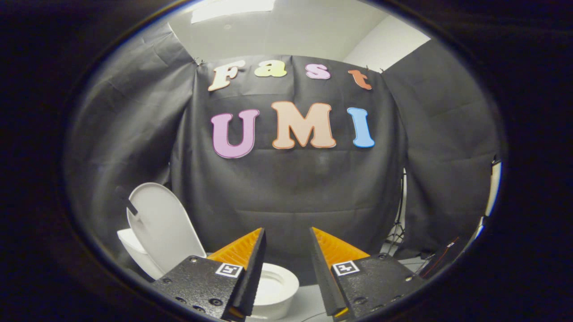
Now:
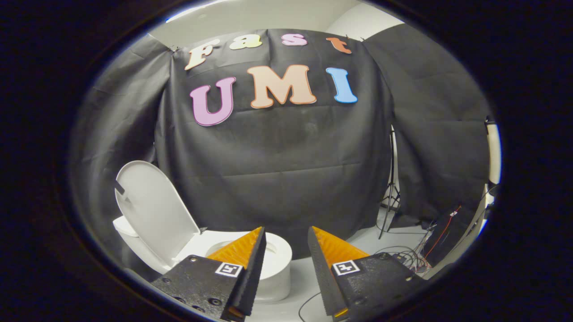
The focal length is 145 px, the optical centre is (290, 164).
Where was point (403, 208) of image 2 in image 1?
[406, 243]
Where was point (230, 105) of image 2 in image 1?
[252, 140]
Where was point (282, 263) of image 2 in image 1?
[287, 293]
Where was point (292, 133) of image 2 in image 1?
[310, 177]
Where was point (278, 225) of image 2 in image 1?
[285, 257]
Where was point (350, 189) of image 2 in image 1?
[358, 231]
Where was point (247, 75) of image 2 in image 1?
[271, 110]
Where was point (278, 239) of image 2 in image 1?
[284, 271]
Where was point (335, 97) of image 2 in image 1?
[354, 141]
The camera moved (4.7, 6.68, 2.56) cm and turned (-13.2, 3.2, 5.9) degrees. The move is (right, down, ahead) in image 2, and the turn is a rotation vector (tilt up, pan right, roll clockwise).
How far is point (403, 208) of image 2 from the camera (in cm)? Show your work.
Same point in image 1: (406, 243)
Lens distortion: too large to triangulate
Depth by eye ≈ 78.5 cm
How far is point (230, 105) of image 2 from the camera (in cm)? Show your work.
Same point in image 1: (252, 140)
Lens distortion: too large to triangulate
Depth by eye ≈ 62.2 cm
